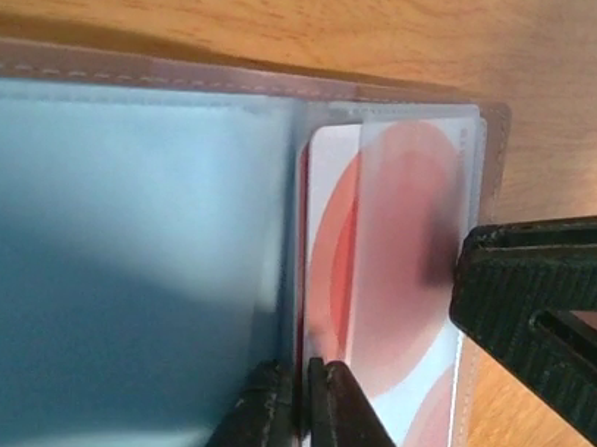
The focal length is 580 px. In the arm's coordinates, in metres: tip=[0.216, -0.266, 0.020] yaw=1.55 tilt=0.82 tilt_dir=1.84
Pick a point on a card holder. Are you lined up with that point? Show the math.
Card holder: at (71, 227)
Where the gripper would land if lowered vertically: (298, 391)
Offset right in the picture: about -0.032 m
Offset up in the picture: about 0.033 m
Picture right, in the arm's axes = (cos(yaw), sin(yaw)) = (cos(1.55), sin(1.55)) = (0.021, 1.000)
Picture up, in the arm's axes = (-sin(yaw), cos(yaw)) = (-1.000, 0.021)
Move = offset right * picture right + offset up * picture up = -0.032 * (0.021, 1.000) + 0.033 * (-1.000, 0.021) = (-0.034, -0.031) m
Goal = tip + move = (0.216, -0.266) + (-0.034, -0.031) = (0.182, -0.297) m
Distance to move = sqrt((-0.034)^2 + (-0.031)^2) = 0.046 m
Lined up (within 0.02 m)? 0.046 >= 0.02, so no
